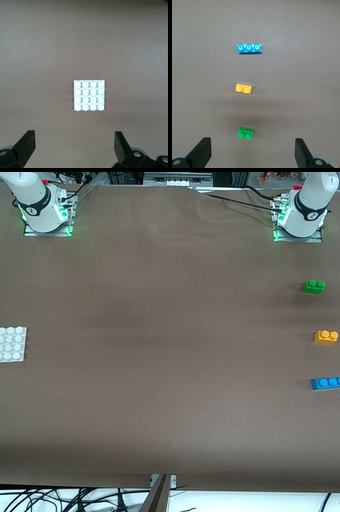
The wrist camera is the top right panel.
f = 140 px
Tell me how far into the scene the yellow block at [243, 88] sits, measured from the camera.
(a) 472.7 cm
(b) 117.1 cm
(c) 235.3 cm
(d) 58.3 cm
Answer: (d)
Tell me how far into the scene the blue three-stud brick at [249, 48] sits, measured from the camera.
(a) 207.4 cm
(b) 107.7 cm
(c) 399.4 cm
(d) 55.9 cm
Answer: (d)
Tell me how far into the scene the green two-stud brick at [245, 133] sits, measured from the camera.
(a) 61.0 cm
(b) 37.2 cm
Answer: (a)
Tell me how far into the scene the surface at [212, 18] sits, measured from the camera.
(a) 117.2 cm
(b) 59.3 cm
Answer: (b)
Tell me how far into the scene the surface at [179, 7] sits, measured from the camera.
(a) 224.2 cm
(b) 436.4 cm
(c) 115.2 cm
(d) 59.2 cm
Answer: (d)
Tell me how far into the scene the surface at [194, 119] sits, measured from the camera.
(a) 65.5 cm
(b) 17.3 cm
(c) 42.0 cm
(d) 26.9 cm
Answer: (a)
